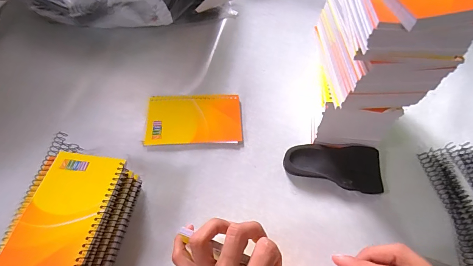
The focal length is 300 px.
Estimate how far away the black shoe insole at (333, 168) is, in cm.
37.7
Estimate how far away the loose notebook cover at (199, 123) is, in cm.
42.4
